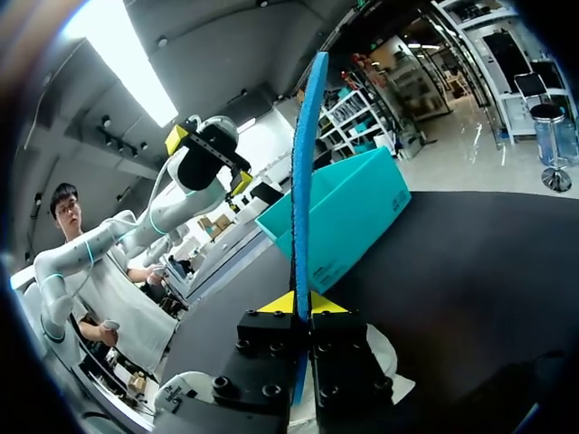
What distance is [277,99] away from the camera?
438.5cm

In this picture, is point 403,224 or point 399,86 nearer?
point 403,224

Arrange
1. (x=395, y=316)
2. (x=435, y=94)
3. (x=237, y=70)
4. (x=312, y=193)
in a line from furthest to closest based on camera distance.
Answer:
(x=435, y=94)
(x=237, y=70)
(x=312, y=193)
(x=395, y=316)

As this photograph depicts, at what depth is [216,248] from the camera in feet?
6.47

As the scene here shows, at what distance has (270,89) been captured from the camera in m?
4.32

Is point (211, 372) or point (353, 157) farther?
point (353, 157)

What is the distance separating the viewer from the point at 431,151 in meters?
2.33

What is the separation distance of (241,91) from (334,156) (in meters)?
3.00

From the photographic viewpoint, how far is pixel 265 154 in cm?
457.5

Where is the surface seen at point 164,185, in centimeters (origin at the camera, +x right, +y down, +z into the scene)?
(-352.4, -92.9, 379.7)

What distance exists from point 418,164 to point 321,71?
2895mm

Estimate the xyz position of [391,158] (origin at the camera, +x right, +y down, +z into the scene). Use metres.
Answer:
(0.185, -0.136, 0.358)

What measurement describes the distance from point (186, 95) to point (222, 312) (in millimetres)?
3912

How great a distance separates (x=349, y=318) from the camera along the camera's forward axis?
0.270ft

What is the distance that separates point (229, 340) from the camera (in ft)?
1.25

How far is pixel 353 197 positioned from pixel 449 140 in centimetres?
314.7

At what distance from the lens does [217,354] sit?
0.35 meters

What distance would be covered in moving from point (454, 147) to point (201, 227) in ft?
17.02

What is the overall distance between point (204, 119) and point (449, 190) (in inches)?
205.42

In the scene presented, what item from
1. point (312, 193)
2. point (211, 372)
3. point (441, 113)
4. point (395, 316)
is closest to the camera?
point (395, 316)

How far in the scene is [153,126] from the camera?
247.1 centimetres

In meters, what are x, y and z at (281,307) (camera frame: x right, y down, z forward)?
(-0.011, 0.044, 0.092)

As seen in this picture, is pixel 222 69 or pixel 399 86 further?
pixel 399 86
